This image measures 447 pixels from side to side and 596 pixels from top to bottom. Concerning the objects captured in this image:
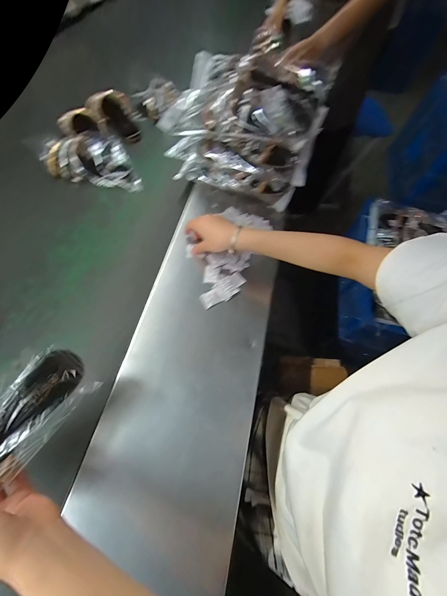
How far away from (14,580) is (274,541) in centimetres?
37.8

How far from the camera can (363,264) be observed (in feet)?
1.179

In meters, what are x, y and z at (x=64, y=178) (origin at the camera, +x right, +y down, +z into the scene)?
(-0.422, -0.318, 0.628)

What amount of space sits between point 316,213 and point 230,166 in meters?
1.248

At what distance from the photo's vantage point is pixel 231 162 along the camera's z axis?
534mm

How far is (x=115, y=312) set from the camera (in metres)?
0.474

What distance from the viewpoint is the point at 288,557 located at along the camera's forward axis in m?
0.389

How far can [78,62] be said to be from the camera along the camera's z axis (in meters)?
0.913

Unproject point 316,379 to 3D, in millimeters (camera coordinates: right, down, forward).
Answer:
(249, 217, 632)

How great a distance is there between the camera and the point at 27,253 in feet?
1.772

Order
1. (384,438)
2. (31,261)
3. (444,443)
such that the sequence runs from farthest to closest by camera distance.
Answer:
(31,261)
(384,438)
(444,443)

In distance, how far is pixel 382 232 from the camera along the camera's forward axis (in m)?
0.833

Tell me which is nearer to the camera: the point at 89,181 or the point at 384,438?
the point at 384,438

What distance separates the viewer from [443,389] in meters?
0.186

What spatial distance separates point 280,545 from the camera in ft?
1.313

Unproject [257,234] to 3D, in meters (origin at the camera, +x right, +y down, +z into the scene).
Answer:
(0.060, -0.113, 0.423)

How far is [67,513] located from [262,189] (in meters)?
0.680

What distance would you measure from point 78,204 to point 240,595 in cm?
85.5

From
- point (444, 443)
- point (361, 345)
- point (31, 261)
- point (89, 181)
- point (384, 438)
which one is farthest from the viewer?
point (361, 345)

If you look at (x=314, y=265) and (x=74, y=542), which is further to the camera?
(x=314, y=265)

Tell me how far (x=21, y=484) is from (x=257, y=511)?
0.381 m

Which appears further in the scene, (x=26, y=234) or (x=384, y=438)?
(x=26, y=234)
